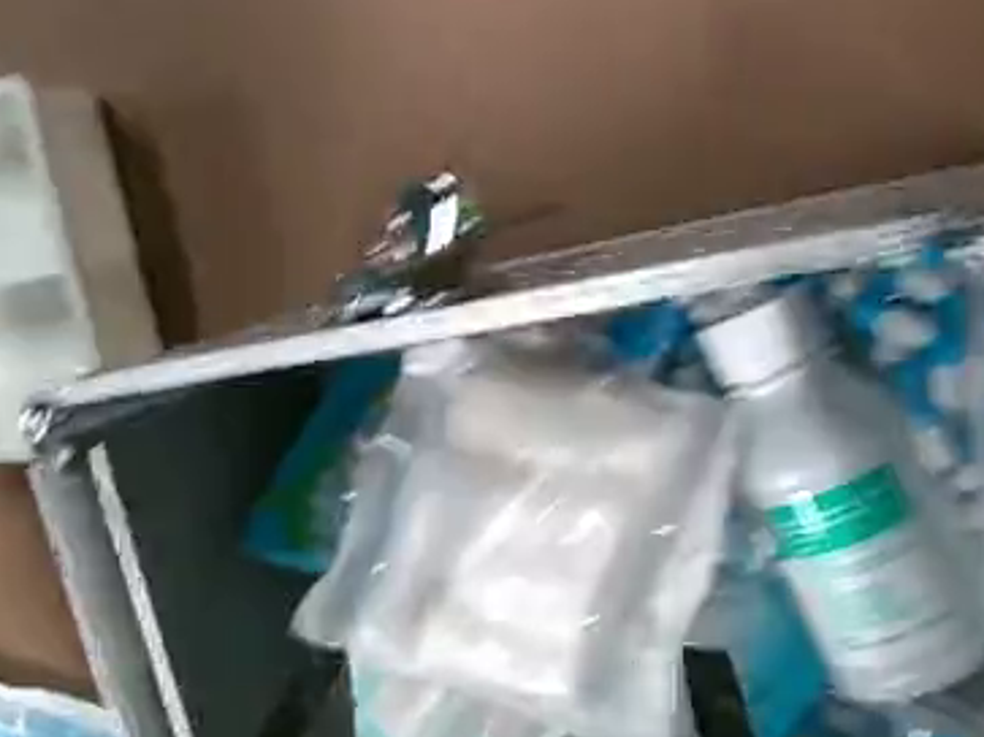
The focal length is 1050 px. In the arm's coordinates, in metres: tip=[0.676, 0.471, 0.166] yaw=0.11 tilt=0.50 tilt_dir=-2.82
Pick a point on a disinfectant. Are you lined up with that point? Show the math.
Disinfectant: pixel (849, 535)
Spot straight below the gripper: (759, 460)
Gap right in the image ≈ 0.023 m
Gap up in the image ≈ -0.014 m
Image right, in the arm's axes = (cos(yaw), sin(yaw)) = (cos(0.11), sin(0.11)) = (0.994, 0.110)
Image up, in the arm's axes = (-sin(yaw), cos(yaw)) = (-0.110, 0.994)
Move = gap right × image right + gap up × image up = 0.023 × (0.994, 0.110) + (-0.014) × (-0.110, 0.994) = (0.024, -0.011) m
New position = tip + move = (0.676, 0.471) + (0.024, -0.011) = (0.700, 0.460) m
Length of the move = √(0.024² + (-0.011)²) = 0.026 m
Lined up (within 0.02 m)? 0.026 ≥ 0.02, so no
